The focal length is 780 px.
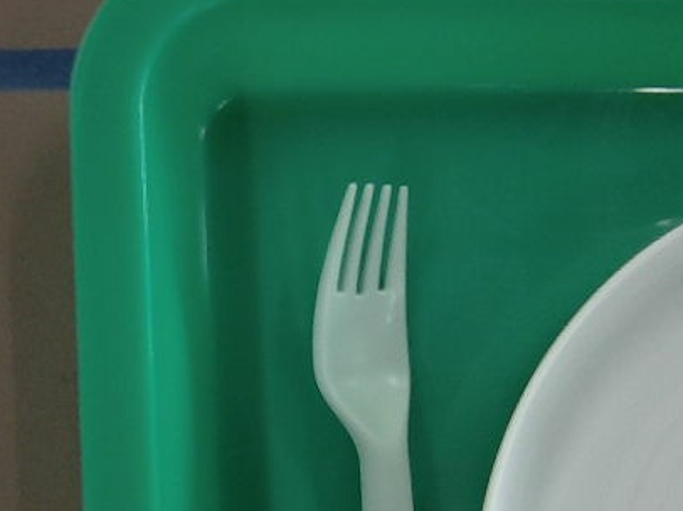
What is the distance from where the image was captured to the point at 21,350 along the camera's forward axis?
0.631 feet

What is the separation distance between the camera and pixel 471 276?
0.20 metres

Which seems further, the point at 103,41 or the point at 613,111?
the point at 613,111

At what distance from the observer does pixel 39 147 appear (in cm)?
19.8

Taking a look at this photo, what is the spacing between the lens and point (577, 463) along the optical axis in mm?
189

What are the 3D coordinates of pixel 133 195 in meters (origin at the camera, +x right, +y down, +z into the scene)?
(-0.041, -0.012, 0.156)

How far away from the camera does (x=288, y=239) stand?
0.19 m

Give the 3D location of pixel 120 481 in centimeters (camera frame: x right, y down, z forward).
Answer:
(-4.3, 4.4, 14.9)

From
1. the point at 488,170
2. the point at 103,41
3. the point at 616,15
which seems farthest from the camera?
the point at 488,170

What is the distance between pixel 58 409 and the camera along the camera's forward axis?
192 mm

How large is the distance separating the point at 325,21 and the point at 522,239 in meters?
0.07

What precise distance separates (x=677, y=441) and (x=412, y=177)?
0.09 m

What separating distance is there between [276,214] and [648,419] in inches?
4.14

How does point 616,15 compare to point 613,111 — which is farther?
point 613,111

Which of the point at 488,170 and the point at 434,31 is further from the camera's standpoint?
the point at 488,170

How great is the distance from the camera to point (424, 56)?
7.29 inches

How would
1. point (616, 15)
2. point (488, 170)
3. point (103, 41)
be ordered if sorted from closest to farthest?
point (103, 41) < point (616, 15) < point (488, 170)

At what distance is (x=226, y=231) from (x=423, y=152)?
0.173 ft

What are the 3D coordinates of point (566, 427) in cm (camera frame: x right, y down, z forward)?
(5.5, 4.2, 18.8)

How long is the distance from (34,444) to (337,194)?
9.8cm

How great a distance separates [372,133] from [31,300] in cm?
9.5

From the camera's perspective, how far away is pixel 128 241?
0.508 feet

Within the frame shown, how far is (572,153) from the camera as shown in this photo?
0.666 feet
